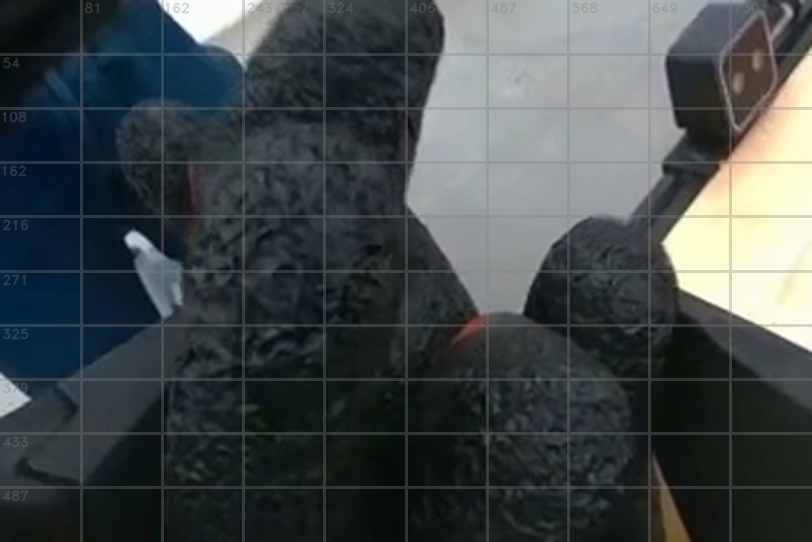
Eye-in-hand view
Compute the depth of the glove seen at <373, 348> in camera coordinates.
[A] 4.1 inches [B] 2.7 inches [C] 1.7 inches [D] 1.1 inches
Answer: [B] 2.7 inches
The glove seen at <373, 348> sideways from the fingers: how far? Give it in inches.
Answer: 0.4 inches left
